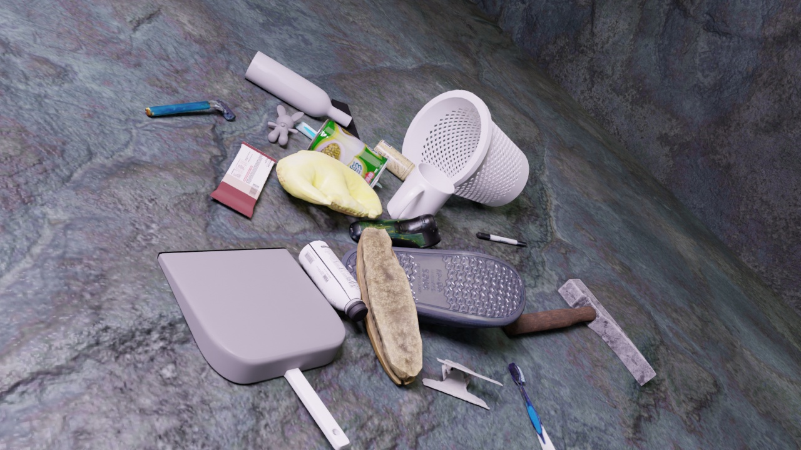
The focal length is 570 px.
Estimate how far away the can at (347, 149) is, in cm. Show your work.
Edge pixels: (317, 133), (382, 171)
Actual span parallel to the image plane ~ 12.3 cm
Span in pixels = sqrt((382 - 317)**2 + (171 - 133)**2) = 75 px
Depth = focal length * actual span / span in pixels = 570 * 12.3 / 75 = 93.5 cm
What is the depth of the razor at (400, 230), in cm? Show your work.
Edge pixels: (350, 237), (438, 229)
Actual span parallel to the image plane ~ 13.2 cm
Span in pixels = sqrt((438 - 350)**2 + (237 - 229)**2) = 88 px
Depth = focal length * actual span / span in pixels = 570 * 13.2 / 88 = 85.5 cm
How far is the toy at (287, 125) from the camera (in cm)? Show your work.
Edge pixels: (283, 106), (270, 142)
Actual span parallel to the image plane ~ 6.2 cm
Span in pixels = sqrt((283 - 270)**2 + (142 - 106)**2) = 38 px
Depth = focal length * actual span / span in pixels = 570 * 6.2 / 38 = 93.0 cm
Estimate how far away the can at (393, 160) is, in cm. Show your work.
Edge pixels: (375, 145), (409, 173)
Actual span parallel to the image plane ~ 8.1 cm
Span in pixels = sqrt((409 - 375)**2 + (173 - 145)**2) = 44 px
Depth = focal length * actual span / span in pixels = 570 * 8.1 / 44 = 104.9 cm
